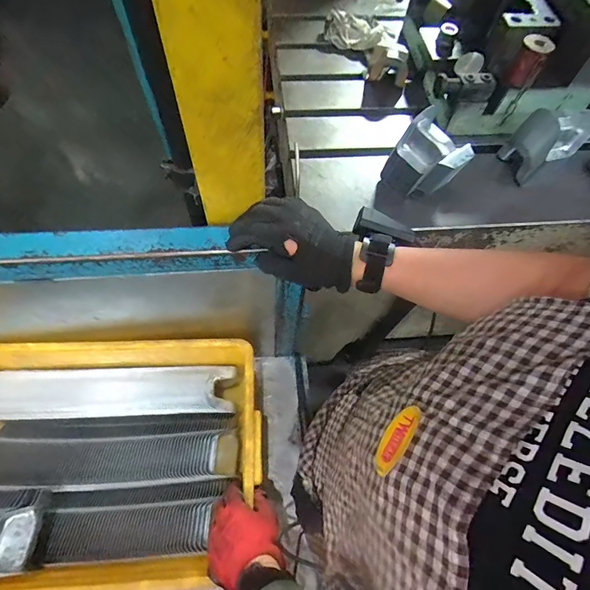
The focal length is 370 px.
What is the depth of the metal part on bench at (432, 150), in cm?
60.8
